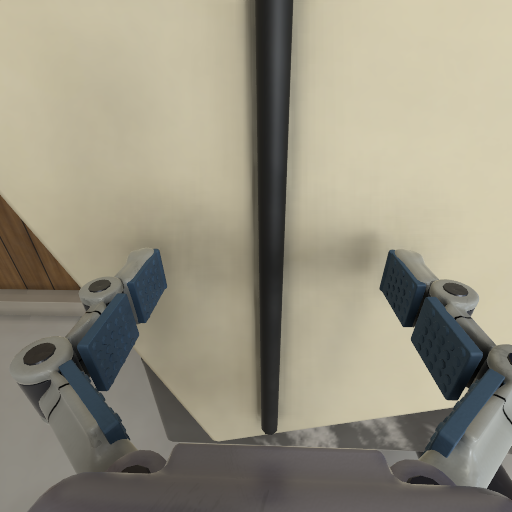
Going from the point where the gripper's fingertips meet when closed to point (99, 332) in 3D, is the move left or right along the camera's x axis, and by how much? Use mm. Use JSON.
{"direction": "left", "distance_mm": 57}

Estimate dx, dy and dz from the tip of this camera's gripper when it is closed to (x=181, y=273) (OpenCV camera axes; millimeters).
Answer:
(-53, 5, 33)

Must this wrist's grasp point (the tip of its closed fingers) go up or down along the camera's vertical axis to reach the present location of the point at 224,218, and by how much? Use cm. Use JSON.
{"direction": "up", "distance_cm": 2.6}

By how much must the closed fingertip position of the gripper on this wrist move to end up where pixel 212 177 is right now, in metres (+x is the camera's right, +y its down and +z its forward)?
(-0.029, -0.044, 0.002)

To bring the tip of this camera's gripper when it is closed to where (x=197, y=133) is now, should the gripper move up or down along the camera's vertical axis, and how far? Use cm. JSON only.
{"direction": "up", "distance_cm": 6.2}

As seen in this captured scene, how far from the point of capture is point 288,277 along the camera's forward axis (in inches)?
6.62

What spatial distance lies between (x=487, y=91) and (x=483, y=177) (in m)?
0.036

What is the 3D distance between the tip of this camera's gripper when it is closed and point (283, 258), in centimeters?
1.4

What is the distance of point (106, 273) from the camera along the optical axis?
0.582 feet

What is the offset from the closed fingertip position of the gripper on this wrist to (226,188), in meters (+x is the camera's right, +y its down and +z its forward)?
(-0.023, -0.040, 0.004)

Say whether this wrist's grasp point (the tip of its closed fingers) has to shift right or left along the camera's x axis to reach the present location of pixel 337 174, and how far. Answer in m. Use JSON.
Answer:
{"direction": "right", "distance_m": 0.031}

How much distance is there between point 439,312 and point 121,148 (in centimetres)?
15.0

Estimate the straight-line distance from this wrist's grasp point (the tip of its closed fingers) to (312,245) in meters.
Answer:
0.031

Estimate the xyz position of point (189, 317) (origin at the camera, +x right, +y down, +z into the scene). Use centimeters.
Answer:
(-4.4, 4.1, 19.1)

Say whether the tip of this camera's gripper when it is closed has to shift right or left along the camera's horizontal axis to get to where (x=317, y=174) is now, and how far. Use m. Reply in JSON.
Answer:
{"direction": "right", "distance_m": 0.022}

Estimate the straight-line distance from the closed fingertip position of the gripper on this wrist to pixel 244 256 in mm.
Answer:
28

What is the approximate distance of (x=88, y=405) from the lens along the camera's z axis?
6.9 centimetres

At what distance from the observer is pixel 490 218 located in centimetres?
14.1

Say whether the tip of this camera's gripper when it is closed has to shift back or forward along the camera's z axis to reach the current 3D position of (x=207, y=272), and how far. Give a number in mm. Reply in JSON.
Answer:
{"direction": "forward", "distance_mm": 31}

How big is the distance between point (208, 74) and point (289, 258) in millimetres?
96
